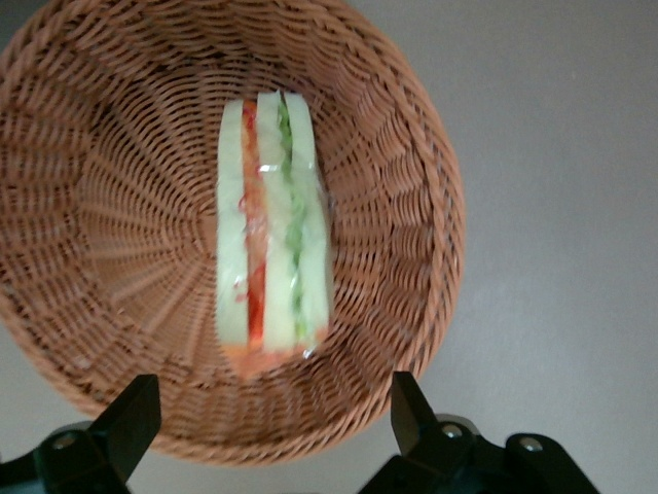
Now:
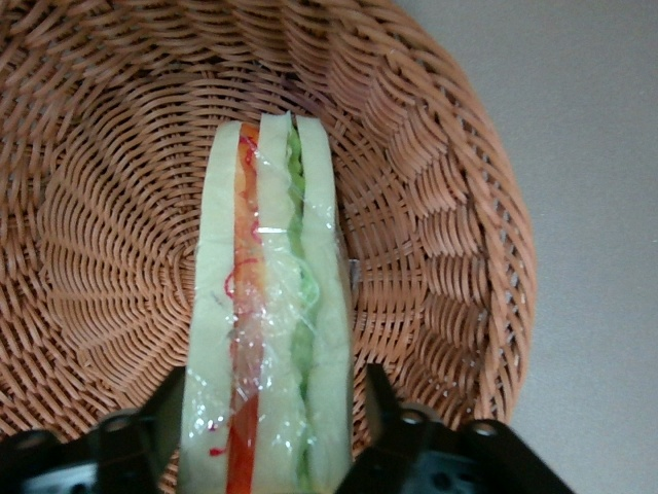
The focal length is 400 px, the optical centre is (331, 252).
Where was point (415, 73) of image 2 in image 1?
[368, 54]
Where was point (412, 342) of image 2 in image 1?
[384, 269]
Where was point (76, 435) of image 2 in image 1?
[116, 368]
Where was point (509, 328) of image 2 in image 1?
[449, 239]
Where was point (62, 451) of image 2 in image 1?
on the gripper
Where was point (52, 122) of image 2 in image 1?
[89, 111]
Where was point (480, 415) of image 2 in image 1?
[433, 305]
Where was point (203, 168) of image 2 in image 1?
[213, 138]
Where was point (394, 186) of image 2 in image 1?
[361, 146]
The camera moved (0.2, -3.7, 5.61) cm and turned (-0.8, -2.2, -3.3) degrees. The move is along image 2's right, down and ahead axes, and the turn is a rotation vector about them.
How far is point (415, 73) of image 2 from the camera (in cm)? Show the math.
Match in image 1: (368, 54)
Lens distortion: small
Corrected for the turn = (368, 54) rotated by (0.8, 2.2, 3.3) degrees = (396, 49)
Disparity in y = 49 - 73 = -24 px
Pixels from centre = 49 - 252 = -203 px
Depth = (focal length × move down - pixels from centre × move ahead) / disparity = (400 × (-3.7) - (-203) × 5.61) / (-24) = (-1480 - (-1138.83)) / (-24) = -341.17 / (-24) = 14.2 cm
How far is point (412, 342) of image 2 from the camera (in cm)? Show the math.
Match in image 1: (384, 269)
Lens distortion: small
Corrected for the turn = (384, 269) rotated by (0.8, 2.2, 3.3) degrees = (399, 267)
Disparity in y = 267 - 342 = -75 px
Pixels from centre = 267 - 252 = 15 px
Depth = (focal length × move down - pixels from centre × move ahead) / disparity = (400 × (-3.7) - 15 × 5.61) / (-75) = (-1480 - 84.15) / (-75) = -1564.15 / (-75) = 20.9 cm
